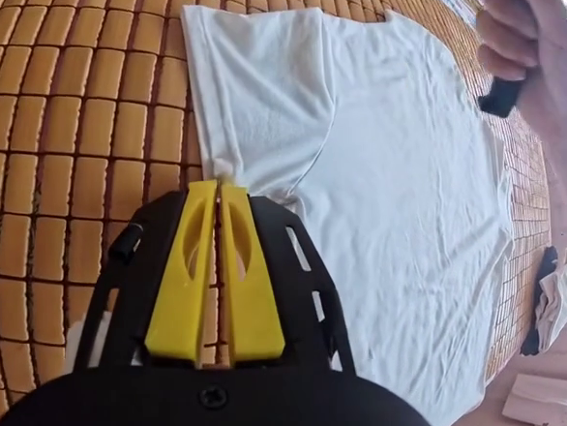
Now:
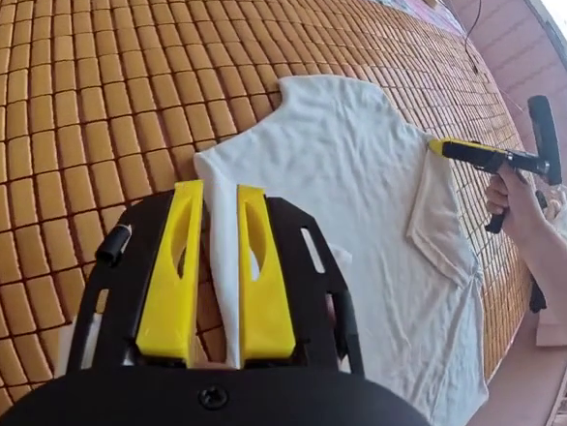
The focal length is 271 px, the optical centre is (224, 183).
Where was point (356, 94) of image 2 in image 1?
[436, 50]
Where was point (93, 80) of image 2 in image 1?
out of view
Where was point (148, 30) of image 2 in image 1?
out of view
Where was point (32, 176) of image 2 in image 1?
out of view
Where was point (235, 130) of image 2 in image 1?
[352, 19]
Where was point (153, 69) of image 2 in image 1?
out of view
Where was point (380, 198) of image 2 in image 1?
[443, 128]
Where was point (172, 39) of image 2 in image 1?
out of view
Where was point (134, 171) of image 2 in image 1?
[280, 0]
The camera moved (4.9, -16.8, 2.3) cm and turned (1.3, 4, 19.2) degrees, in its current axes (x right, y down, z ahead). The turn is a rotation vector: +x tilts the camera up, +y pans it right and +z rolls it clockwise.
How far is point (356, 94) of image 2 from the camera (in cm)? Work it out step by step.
Same point in image 1: (436, 50)
Lens distortion: too large to triangulate
Depth by eye ≈ 30.0 cm
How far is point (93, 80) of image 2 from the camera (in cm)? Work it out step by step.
Same point in image 1: out of view, so can't triangulate
Depth by eye ≈ 22.1 cm
